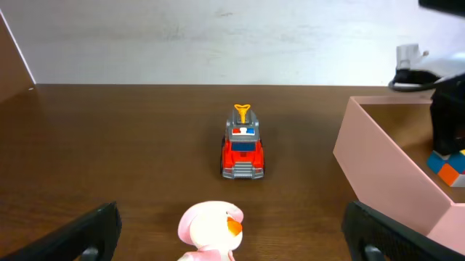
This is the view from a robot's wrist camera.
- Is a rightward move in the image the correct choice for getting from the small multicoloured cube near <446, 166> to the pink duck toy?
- no
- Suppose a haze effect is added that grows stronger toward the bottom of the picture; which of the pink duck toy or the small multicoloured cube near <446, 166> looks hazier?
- the pink duck toy
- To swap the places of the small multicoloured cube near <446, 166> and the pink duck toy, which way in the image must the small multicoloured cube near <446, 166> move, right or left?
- left
